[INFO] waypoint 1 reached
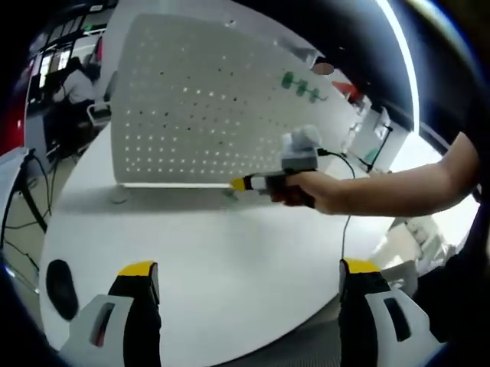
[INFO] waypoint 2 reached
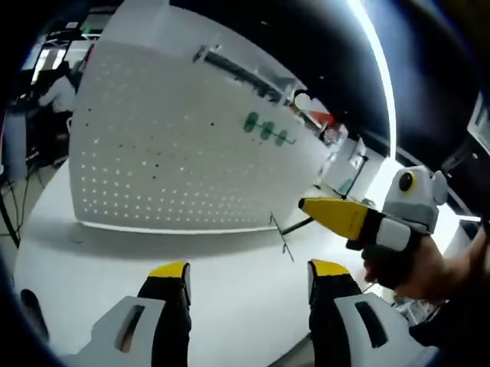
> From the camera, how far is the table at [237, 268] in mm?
382 mm
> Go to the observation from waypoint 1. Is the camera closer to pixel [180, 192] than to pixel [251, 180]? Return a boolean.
false
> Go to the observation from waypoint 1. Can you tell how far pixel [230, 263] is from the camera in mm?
275 mm
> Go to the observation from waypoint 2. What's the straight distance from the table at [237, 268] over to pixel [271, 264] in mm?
121 mm
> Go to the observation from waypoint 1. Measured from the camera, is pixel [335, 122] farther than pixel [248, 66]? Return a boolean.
true
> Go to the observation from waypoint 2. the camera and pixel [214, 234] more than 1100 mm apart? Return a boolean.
false
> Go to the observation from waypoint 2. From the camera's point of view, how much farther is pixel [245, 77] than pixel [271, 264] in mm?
1816 mm
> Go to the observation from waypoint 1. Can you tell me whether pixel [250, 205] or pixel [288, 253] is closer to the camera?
pixel [288, 253]
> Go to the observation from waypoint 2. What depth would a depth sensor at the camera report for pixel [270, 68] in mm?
2540 mm
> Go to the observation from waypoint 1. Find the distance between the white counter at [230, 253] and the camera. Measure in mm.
293 mm
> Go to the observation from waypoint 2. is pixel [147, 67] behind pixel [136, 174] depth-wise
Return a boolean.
false
